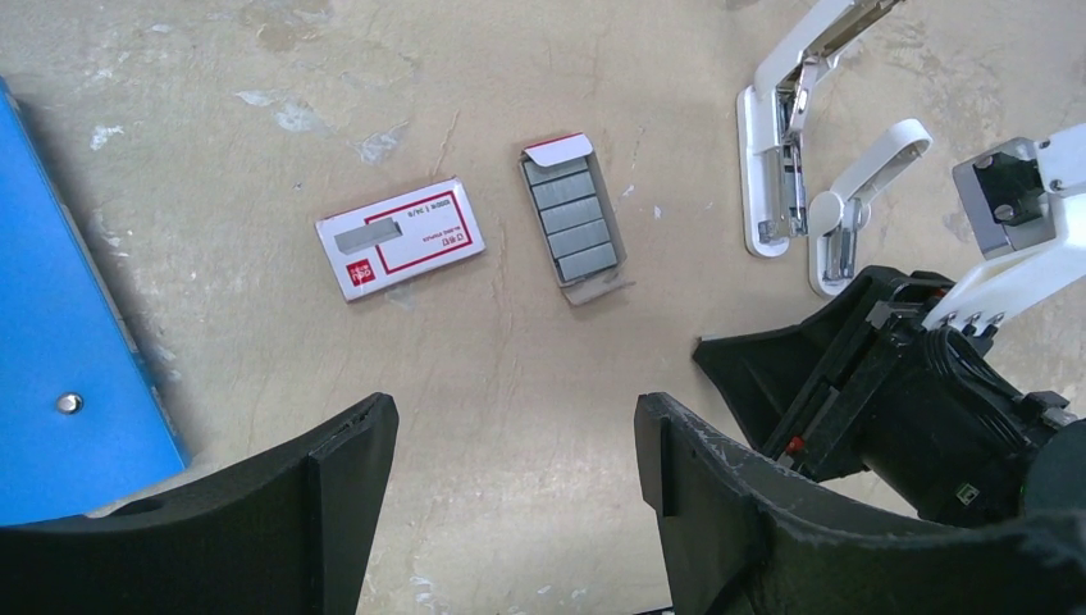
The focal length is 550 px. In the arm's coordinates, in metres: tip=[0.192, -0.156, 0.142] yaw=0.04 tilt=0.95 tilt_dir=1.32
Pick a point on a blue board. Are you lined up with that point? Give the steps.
Blue board: pixel (81, 458)
Where the gripper would land if lowered straight down: (434, 378)
Error right in the picture ~ -0.133 m
Error up in the picture ~ -0.027 m
Picture right, in the arm's axes = (cos(yaw), sin(yaw)) = (cos(0.04), sin(0.04)) = (0.999, 0.040)
Picture up, in the arm's axes = (-sin(yaw), cos(yaw)) = (-0.040, 0.999)
Move = error right * picture right + error up * picture up = -0.133 * (0.999, 0.040) + (-0.027) * (-0.040, 0.999) = (-0.132, -0.032) m
Target = tip + move = (0.192, -0.156) + (-0.132, -0.032) = (0.060, -0.188) m
Length of the move = sqrt((-0.132)**2 + (-0.032)**2) = 0.136 m
Lined up (within 0.02 m)? 0.136 >= 0.02, so no
